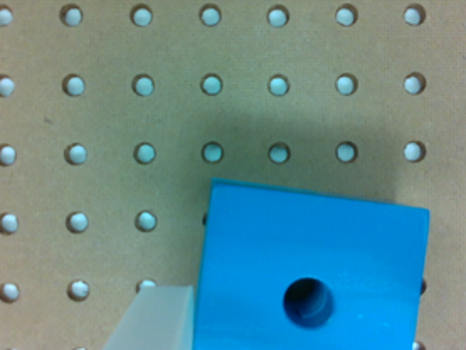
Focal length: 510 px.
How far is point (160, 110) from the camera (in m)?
0.191
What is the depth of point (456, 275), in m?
0.197
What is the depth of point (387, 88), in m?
0.194
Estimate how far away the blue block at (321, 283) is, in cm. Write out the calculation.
Actual span ≈ 7.0 cm
Opposite edges: (202, 269), (419, 296)
Apparent span = √((419 - 202)² + (296 - 269)²) = 219 px
Depth = focal length · actual span / apparent span = 510 · 7.0 / 219 = 16.3 cm
